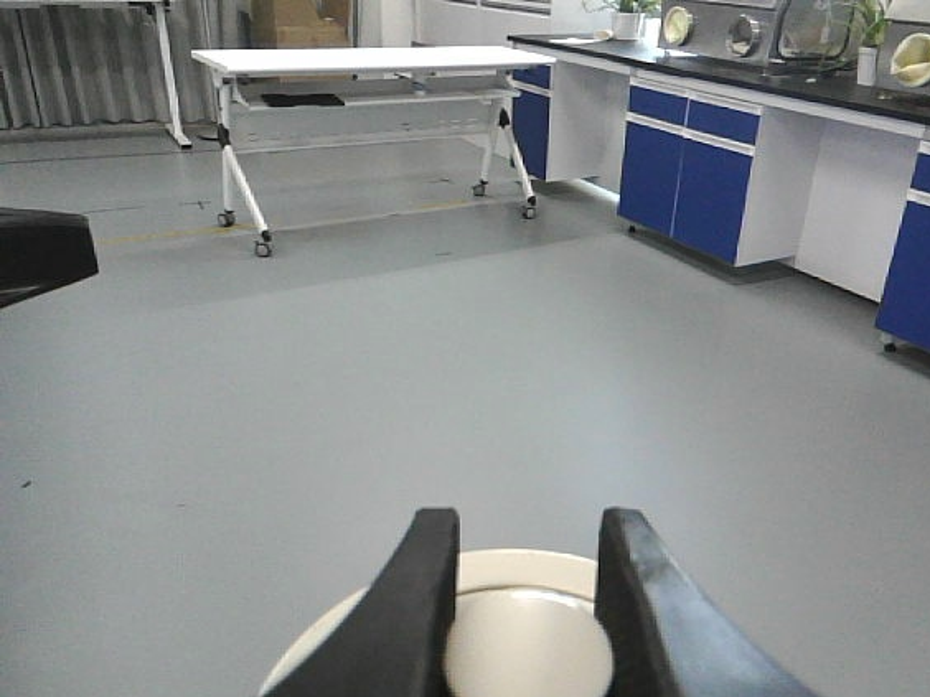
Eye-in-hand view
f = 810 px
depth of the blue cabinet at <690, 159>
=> 326.0 cm
